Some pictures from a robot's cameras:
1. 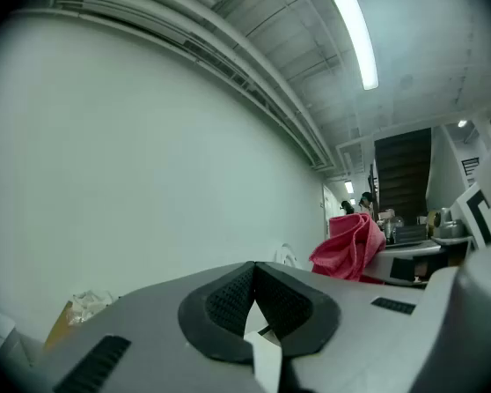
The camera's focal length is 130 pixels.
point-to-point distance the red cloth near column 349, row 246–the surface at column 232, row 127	4.4 feet.
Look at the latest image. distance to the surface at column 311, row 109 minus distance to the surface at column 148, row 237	3.3 feet.
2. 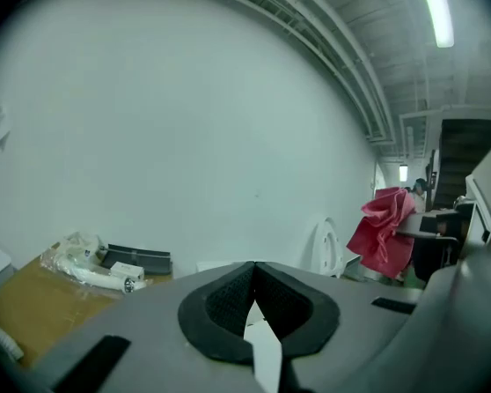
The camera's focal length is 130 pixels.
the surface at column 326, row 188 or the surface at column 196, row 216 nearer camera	The surface at column 196, row 216.
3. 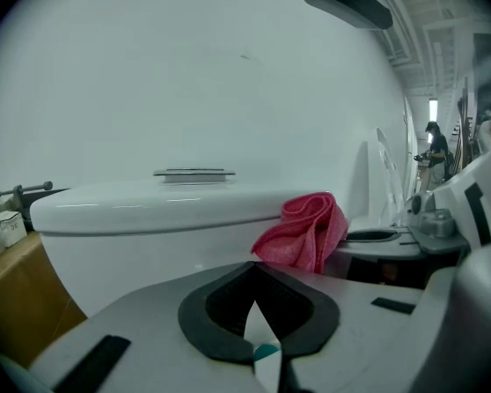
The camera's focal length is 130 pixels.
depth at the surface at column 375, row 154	1.4 feet.
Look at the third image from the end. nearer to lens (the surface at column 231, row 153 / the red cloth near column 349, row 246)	The red cloth near column 349, row 246.
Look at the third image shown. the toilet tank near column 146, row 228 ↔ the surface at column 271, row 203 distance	0.3 feet.
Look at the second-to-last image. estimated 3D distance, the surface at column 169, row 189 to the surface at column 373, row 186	10.7 feet.
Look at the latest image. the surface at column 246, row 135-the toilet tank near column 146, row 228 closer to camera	The toilet tank near column 146, row 228.
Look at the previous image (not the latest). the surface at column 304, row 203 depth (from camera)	3.1 feet.
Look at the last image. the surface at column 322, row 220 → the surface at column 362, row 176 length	2.2 feet.
